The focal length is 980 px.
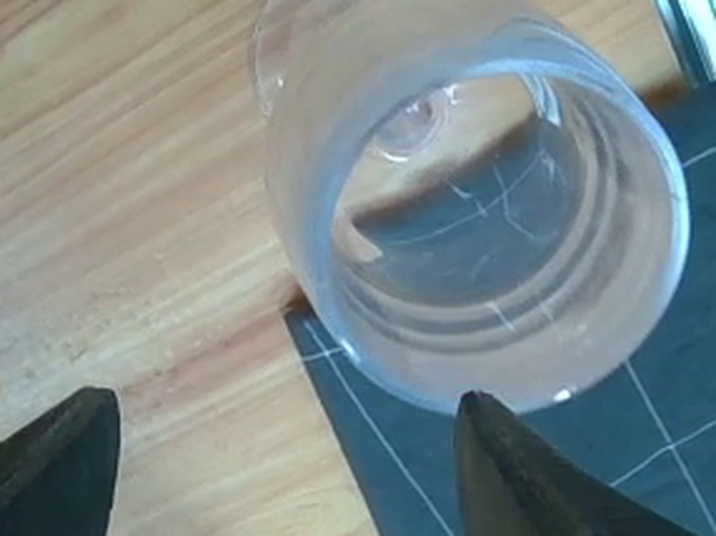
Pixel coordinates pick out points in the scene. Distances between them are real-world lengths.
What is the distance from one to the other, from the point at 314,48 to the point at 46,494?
21.6cm

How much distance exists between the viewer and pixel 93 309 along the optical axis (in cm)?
33.3

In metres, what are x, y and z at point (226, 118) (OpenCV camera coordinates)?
(-0.043, -0.048, 0.315)

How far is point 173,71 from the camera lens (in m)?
0.308

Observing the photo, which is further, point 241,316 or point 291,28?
point 241,316

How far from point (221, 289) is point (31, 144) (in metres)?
0.079

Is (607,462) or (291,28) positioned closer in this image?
(291,28)

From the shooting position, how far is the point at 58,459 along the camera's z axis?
11.7 centimetres

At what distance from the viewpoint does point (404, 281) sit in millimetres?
323

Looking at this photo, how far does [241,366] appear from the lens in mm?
347

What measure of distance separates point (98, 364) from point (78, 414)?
0.708ft

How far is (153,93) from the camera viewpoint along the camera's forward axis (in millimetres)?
310

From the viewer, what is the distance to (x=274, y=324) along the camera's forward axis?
0.344 m

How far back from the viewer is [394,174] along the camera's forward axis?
32.6cm

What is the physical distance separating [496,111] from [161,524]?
19.6cm

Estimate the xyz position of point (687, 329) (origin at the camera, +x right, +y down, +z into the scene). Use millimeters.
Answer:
(112, 21, 336)

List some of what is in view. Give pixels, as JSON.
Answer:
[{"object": "clear wine glass", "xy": [469, 189]}]
